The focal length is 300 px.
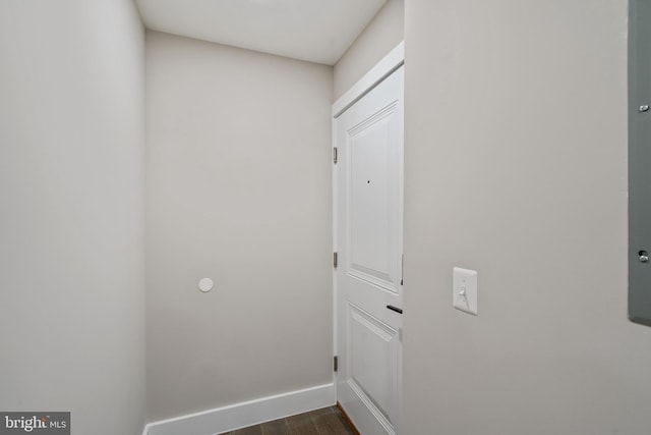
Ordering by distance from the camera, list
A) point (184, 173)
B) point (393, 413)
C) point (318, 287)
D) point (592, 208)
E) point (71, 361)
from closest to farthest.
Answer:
1. point (592, 208)
2. point (71, 361)
3. point (393, 413)
4. point (184, 173)
5. point (318, 287)

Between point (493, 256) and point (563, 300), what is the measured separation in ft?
0.52

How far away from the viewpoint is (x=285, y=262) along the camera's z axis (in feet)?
6.59

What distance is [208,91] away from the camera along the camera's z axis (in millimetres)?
1811

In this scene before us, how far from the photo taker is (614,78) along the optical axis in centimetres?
48

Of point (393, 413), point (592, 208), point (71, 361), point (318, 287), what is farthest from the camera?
point (318, 287)

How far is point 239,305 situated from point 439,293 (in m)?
1.42

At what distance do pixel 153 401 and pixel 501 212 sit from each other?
2069mm

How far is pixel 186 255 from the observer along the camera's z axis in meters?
1.78

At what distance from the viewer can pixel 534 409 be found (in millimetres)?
604

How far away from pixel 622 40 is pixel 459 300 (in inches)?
23.5

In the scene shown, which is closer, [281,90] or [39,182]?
[39,182]

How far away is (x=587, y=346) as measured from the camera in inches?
20.6

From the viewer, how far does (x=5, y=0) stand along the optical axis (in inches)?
21.6

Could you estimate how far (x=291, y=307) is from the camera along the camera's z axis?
203 cm

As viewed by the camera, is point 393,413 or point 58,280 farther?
point 393,413

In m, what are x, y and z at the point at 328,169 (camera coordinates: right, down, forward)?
(0.02, -0.34, 2.12)

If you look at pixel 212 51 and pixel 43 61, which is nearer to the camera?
pixel 43 61

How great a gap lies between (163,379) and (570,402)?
195cm

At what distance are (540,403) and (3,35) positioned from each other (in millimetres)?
1241

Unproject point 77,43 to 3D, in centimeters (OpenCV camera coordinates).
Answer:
(-70, -49, 84)

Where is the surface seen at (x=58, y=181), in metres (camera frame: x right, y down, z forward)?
(-0.67, -0.09, 0.74)

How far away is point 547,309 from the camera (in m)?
0.58
